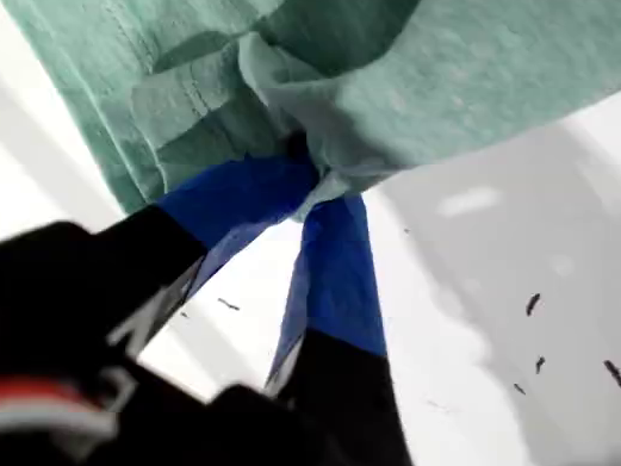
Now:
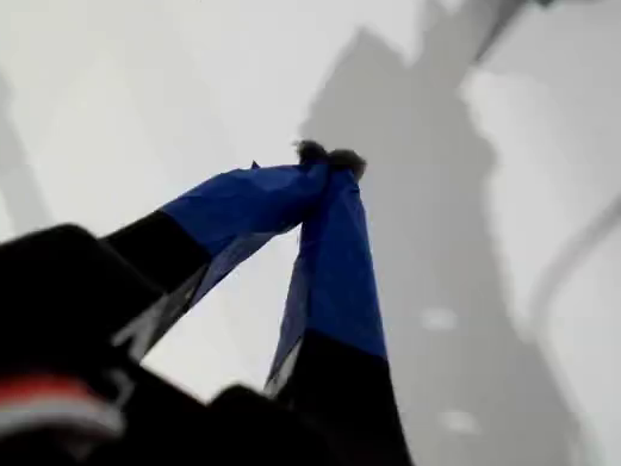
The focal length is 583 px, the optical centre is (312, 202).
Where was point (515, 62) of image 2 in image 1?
out of view
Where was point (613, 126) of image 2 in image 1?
out of view
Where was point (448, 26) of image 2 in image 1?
out of view
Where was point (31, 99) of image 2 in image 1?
out of view
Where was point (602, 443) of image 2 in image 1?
out of view
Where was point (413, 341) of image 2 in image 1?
[597, 239]
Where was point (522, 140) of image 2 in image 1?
out of view
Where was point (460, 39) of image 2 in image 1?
out of view
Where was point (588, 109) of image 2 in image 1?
out of view
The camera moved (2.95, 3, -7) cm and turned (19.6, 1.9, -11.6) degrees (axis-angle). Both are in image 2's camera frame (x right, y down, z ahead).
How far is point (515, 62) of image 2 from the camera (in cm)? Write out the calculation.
In image 1: out of view, so can't triangulate
Estimated depth ~ 18.9 cm
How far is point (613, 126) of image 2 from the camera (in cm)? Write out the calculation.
In image 1: out of view, so can't triangulate
Estimated depth ~ 18.2 cm
